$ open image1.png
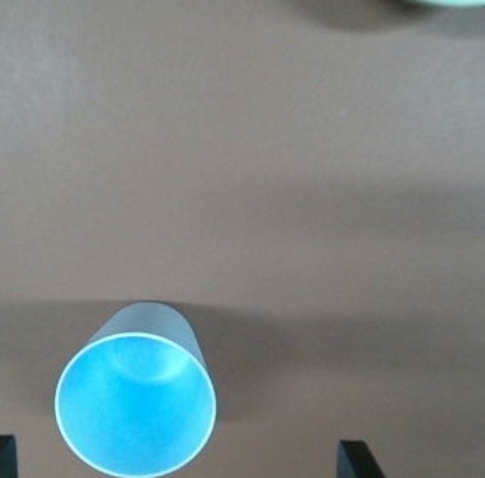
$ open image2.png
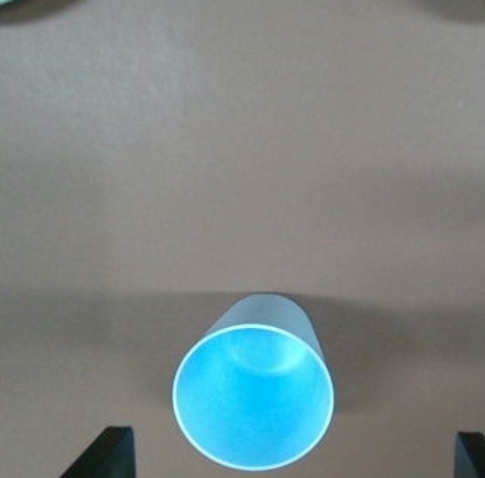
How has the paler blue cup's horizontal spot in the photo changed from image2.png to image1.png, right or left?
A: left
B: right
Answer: A: left
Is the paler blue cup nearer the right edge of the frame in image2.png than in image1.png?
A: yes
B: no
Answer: A: yes
